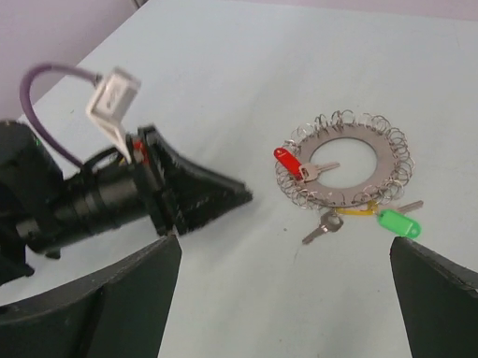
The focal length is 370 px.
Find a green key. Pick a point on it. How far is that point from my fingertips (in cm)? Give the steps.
Where the fingertips would meet: at (284, 245), depth ≈ 14.9 cm
Green key: at (390, 220), depth ≈ 41.1 cm
Forward = object depth - fingertip depth = 41.1 - 14.9 = 26.2 cm
Right of the fingertips ≈ 11.7 cm
Down from the fingertips ≈ 0.2 cm
Distance = sqrt(forward^2 + right^2 + down^2) = sqrt(26.2^2 + 11.7^2 + 0.2^2) = 28.7 cm
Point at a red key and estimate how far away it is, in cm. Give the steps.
Location: (282, 154)
Opposite edges: (276, 148), (301, 173)
Span in the image = sqrt((301 - 276)^2 + (173 - 148)^2) = 35 px
True span ≈ 4.7 cm
Depth = focal length * true span / span in the image = 370 * 4.7 / 35 = 49.7 cm
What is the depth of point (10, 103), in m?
0.686
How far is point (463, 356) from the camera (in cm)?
9.0
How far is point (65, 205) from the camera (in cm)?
31.4
